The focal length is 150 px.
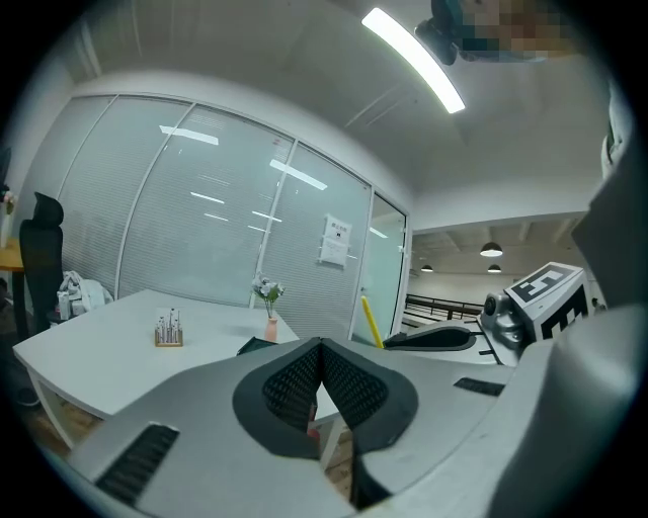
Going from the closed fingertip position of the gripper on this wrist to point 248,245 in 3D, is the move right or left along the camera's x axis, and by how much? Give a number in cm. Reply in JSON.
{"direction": "left", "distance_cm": 60.2}

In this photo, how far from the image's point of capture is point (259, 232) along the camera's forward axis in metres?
1.181

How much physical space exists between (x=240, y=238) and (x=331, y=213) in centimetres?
91.9

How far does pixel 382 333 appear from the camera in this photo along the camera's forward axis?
2079 mm

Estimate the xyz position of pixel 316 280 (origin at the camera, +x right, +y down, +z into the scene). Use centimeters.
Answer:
(-7.0, 21.2, 145.2)

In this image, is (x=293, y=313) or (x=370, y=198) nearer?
(x=293, y=313)

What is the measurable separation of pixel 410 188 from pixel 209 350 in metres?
3.302

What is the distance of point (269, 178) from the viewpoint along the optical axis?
1.226 m

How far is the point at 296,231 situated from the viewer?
4.443 ft

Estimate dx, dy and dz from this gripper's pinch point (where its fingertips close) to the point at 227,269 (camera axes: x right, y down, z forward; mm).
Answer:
(-741, 30, 937)

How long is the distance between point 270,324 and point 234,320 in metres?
0.340

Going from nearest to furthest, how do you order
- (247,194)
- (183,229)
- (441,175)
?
(183,229) < (247,194) < (441,175)

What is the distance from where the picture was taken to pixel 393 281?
219.7 centimetres

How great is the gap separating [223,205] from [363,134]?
2232 millimetres

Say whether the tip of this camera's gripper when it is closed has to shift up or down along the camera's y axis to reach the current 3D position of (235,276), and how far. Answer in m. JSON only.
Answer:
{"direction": "down", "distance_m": 0.085}

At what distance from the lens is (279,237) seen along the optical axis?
127.5cm

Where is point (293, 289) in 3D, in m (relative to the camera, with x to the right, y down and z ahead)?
(-0.272, 0.278, 1.326)

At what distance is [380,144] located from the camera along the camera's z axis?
208.5cm

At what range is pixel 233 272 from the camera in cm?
106.9

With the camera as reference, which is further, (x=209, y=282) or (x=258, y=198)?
(x=258, y=198)

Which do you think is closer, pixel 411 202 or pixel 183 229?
pixel 183 229

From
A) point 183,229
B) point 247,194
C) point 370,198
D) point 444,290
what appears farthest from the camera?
point 444,290

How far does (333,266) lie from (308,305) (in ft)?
1.519

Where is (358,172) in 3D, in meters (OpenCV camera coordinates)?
(0.446, -1.095, 1.756)

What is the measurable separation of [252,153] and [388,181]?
75.63 inches

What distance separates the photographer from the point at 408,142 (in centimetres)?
206.5

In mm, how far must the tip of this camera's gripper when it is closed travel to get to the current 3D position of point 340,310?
1582
